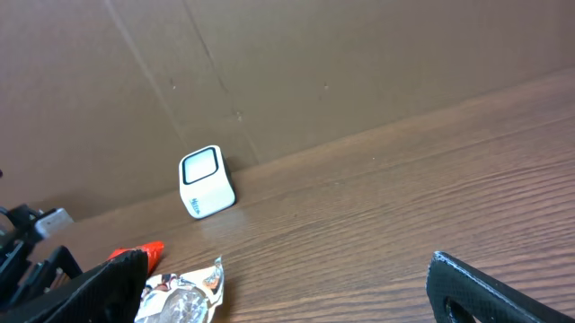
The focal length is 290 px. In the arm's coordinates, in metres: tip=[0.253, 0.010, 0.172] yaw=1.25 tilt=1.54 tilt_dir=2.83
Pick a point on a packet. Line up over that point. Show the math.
Packet: at (182, 297)
Spot straight below the gripper: below the picture
Offset right in the picture ≈ -0.172 m
Offset up in the picture ≈ 0.143 m
Picture right, in the arm's axes = (cos(yaw), sin(yaw)) = (cos(1.25), sin(1.25)) = (0.315, 0.949)
Picture up, in the arm's axes = (-sin(yaw), cos(yaw)) = (-0.949, 0.315)
Move = offset right · picture right + offset up · picture up = -0.172 · (0.315, 0.949) + 0.143 · (-0.949, 0.315) = (-0.190, -0.118) m
New position = tip + move = (0.253, 0.010) + (-0.190, -0.118) = (0.063, -0.108) m
Length of the move = √((-0.190)² + (-0.118)²) = 0.224 m
Already lined up (within 0.02 m)? 0.224 ≥ 0.02, so no
